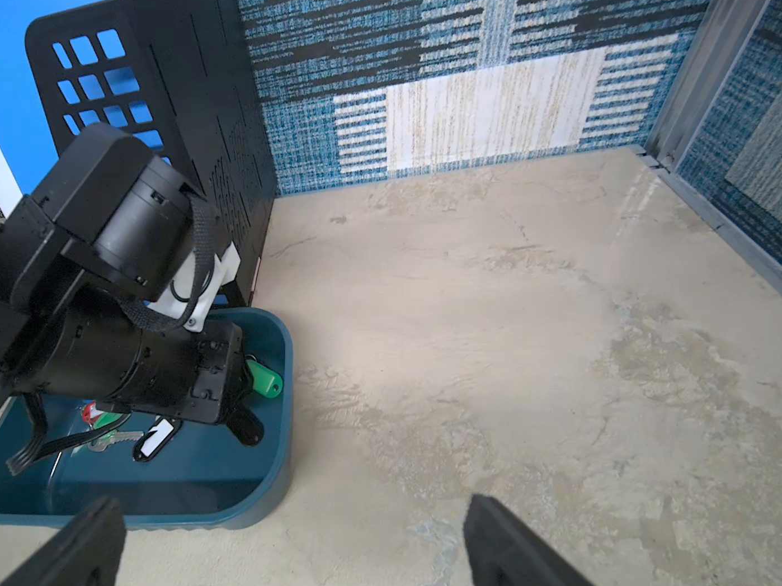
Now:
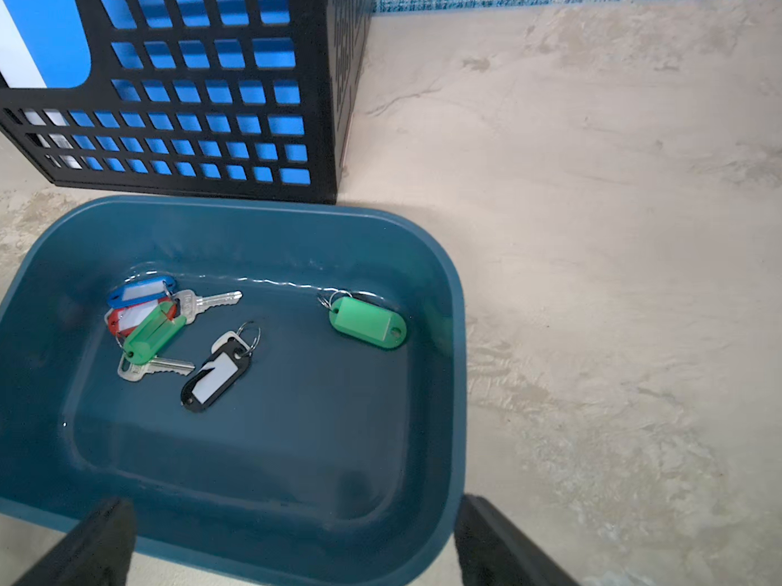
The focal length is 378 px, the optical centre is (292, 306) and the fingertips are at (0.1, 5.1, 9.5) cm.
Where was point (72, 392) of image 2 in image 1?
[54, 468]
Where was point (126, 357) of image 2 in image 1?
[95, 435]
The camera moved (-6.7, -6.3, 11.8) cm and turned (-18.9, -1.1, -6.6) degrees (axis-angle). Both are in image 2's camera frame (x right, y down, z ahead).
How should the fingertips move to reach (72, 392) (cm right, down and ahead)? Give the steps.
In image 1: (54, 468)
Lens distortion: small, but non-square pixels can throw off triangulation
Estimated depth ≈ 25.7 cm
Right of the camera ≈ -15.0 cm
Down from the camera ≈ 5.5 cm
Offset = (right, down, depth) - fingertips = (-15.0, 5.5, 25.7) - (0.1, 5.1, 9.5) = (-15.1, 0.4, 16.2) cm
If I closed now, would that point be between the fingertips? no
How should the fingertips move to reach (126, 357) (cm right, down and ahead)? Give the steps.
In image 1: (95, 435)
Lens distortion: small, but non-square pixels can throw off triangulation
Estimated depth ≈ 25.7 cm
Right of the camera ≈ -11.3 cm
Down from the camera ≈ 3.2 cm
Offset = (right, down, depth) - fingertips = (-11.3, 3.2, 25.7) - (0.1, 5.1, 9.5) = (-11.4, -1.9, 16.2) cm
If I closed now, would that point be between the fingertips? no
